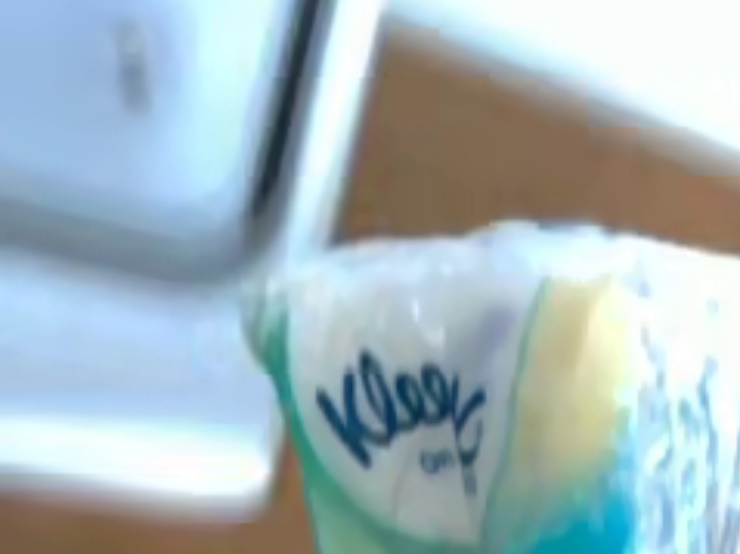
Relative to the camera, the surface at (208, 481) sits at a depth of two hundred twenty-two millimetres.
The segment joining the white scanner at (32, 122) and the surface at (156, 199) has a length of twenty-two millimetres.
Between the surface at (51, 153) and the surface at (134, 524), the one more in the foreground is the surface at (51, 153).
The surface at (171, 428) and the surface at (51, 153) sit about fifty-four millimetres from each other.
